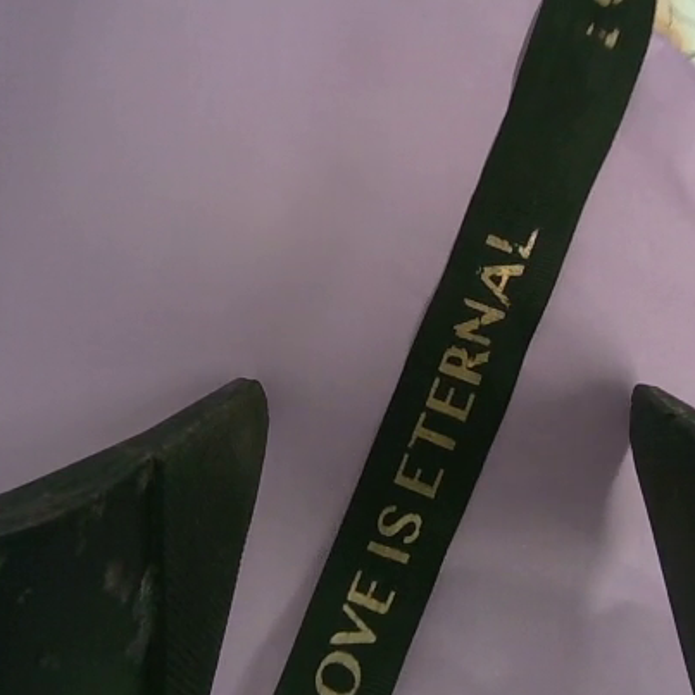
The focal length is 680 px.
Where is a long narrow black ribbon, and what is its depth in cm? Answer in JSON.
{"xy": [587, 50], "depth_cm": 14.1}
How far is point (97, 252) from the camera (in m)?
0.136
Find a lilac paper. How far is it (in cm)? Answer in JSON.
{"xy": [195, 125], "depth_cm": 13.6}
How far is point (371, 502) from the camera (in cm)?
14.7
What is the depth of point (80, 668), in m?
0.076
